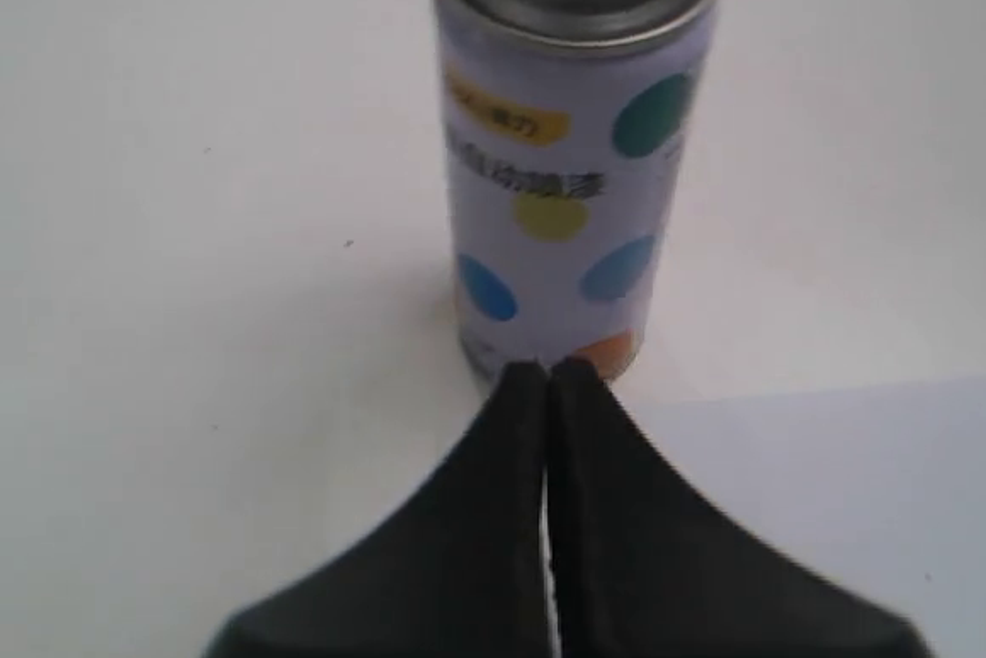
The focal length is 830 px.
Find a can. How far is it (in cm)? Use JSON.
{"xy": [570, 136], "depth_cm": 16.5}
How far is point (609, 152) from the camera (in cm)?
17.0
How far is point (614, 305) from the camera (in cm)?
21.8
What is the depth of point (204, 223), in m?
0.29
